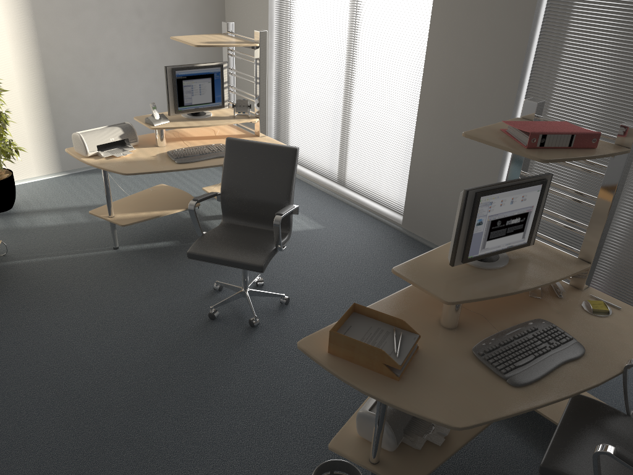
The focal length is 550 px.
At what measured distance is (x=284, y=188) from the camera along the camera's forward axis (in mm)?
3478

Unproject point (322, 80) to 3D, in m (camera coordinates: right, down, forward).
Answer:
(0.06, -1.52, 5.32)

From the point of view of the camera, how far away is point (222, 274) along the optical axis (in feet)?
13.3

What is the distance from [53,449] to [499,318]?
2188 millimetres

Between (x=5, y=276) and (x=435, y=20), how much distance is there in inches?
141

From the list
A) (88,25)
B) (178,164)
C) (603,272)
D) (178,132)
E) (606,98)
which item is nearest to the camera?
(606,98)

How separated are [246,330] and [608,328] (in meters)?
2.04

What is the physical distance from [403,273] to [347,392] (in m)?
0.92

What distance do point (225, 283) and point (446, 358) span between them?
6.31 ft

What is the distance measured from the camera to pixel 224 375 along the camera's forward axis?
312 cm

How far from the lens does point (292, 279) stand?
4.03 meters

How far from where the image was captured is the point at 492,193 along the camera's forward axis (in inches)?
92.7

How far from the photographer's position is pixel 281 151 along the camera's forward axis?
3.45m

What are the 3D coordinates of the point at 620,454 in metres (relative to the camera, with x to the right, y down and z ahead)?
(0.99, 0.70, 1.78)

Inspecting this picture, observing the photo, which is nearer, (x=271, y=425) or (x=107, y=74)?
(x=271, y=425)

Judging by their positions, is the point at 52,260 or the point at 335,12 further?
the point at 335,12

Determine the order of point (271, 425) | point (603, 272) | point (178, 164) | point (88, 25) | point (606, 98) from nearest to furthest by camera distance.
point (271, 425), point (606, 98), point (603, 272), point (178, 164), point (88, 25)

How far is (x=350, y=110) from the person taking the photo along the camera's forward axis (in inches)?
196

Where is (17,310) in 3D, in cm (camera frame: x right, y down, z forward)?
(-193, 47, 355)

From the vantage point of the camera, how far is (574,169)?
354 centimetres

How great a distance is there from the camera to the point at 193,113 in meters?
4.47

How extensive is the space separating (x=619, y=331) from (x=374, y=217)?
8.98 ft

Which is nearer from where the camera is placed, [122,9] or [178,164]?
[178,164]
